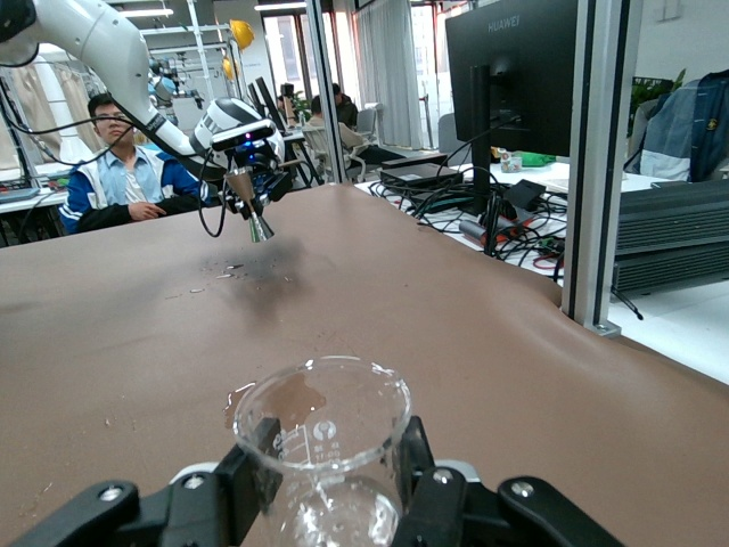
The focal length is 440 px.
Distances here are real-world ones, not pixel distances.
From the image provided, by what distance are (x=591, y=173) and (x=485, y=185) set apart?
597 mm

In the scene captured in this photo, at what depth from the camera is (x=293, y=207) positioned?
4.327ft

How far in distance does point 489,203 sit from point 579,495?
1.960 feet

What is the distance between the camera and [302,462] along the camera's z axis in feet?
0.507

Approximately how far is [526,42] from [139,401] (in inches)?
37.24

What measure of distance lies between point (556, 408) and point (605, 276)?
0.588ft

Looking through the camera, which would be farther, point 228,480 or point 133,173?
point 133,173

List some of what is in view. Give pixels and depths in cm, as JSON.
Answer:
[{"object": "cup", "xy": [325, 427], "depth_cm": 15.8}]

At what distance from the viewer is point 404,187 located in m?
1.258

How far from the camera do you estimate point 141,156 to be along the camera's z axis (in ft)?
6.946

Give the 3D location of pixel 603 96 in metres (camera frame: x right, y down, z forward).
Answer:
(0.229, -0.174, 0.425)

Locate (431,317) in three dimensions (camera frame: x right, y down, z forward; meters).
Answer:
(0.088, 0.058, 0.613)

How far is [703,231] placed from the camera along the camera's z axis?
588mm

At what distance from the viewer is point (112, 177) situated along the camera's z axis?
6.662ft

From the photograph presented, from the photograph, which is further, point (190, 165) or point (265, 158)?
point (190, 165)

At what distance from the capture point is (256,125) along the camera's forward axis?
0.719 metres

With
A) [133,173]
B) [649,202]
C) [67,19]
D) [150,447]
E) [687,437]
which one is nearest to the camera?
[687,437]

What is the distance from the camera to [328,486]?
0.400ft
